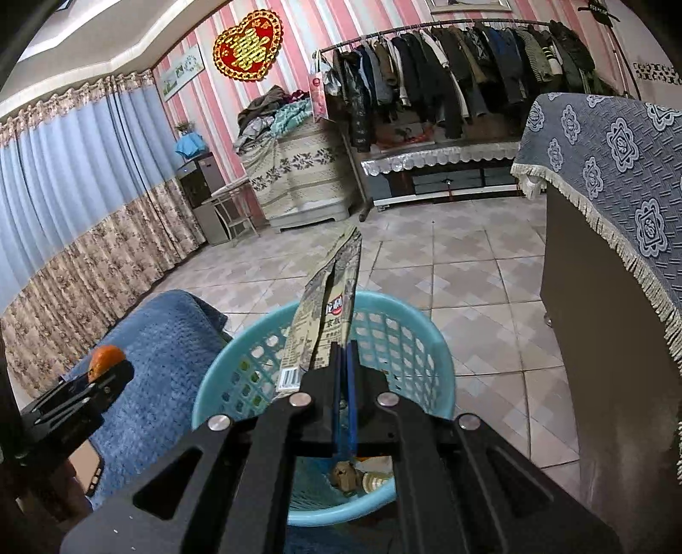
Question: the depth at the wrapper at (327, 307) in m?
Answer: 0.14

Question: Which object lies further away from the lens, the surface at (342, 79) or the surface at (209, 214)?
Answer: surface at (209, 214)

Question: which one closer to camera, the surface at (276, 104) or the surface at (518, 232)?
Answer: surface at (518, 232)

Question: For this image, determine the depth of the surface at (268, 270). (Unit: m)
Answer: 1.69

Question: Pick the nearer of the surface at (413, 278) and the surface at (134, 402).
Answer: surface at (134, 402)

